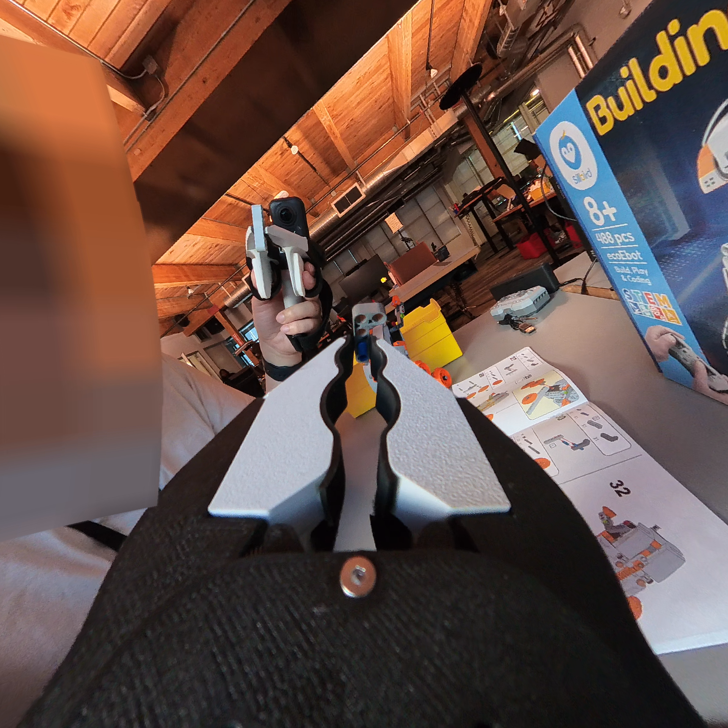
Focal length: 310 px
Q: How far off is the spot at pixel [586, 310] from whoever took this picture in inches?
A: 17.3 inches
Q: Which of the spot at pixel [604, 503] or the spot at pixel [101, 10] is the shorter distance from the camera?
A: The spot at pixel [604, 503]
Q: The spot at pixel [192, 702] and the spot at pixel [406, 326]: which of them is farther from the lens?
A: The spot at pixel [406, 326]
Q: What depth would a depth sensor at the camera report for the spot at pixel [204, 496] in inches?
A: 2.6 inches
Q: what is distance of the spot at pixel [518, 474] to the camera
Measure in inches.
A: 2.8 inches
